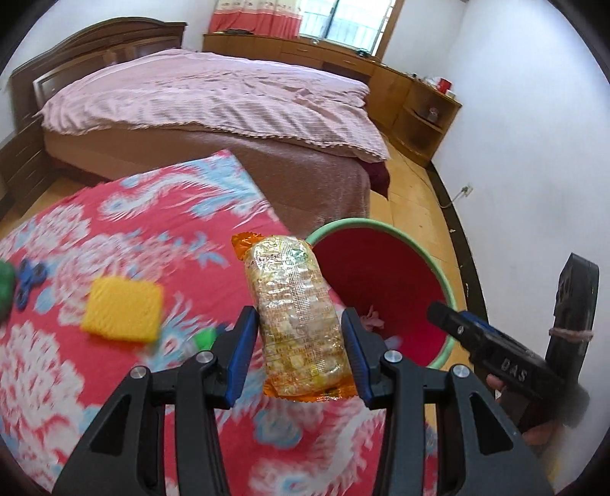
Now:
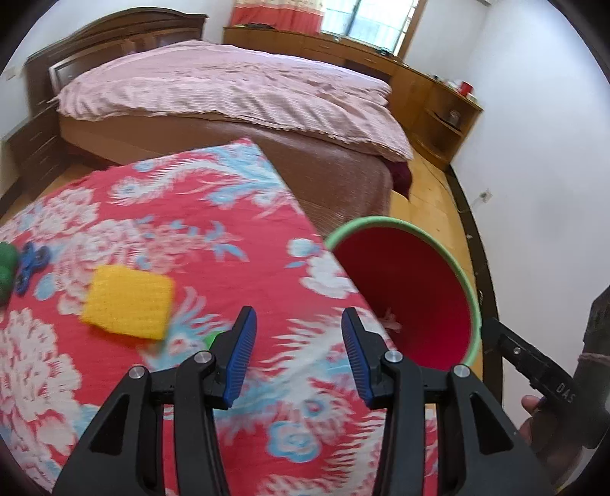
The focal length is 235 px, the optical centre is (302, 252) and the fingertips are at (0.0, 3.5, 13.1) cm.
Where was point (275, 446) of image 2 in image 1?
[261, 433]
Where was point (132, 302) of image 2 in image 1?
[127, 309]
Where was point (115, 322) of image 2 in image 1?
[112, 328]
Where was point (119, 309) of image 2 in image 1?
[115, 316]
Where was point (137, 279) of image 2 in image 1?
[130, 288]
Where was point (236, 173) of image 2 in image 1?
[216, 185]
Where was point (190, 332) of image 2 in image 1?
[181, 333]
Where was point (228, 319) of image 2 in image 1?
[214, 320]
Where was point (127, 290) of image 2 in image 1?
[122, 298]
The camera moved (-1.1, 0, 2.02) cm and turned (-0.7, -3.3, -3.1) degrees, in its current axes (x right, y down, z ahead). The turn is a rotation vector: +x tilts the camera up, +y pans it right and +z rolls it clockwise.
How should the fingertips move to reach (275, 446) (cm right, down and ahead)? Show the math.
In image 1: (261, 433)
Lens distortion: too large to triangulate
Estimated depth ≈ 11.9 cm
Right of the camera ≈ -1.8 cm
Down from the camera ≈ 13.2 cm
From the fingertips = (right, down, depth) - fingertips = (-1.8, 13.2, 11.9) - (0.0, 3.5, 13.1) = (-1.8, 9.7, -1.2) cm
Is that point where the fingertips would close? no
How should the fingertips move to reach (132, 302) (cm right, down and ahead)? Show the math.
In image 1: (127, 309)
Lens distortion: too large to triangulate
Estimated depth ≈ 14.2 cm
Right of the camera ≈ -13.0 cm
Down from the camera ≈ 3.8 cm
From the fingertips = (right, down, depth) - fingertips = (-13.0, 3.8, 14.2) - (0.0, 3.5, 13.1) = (-13.0, 0.3, 1.1) cm
Is that point where the fingertips would close? no
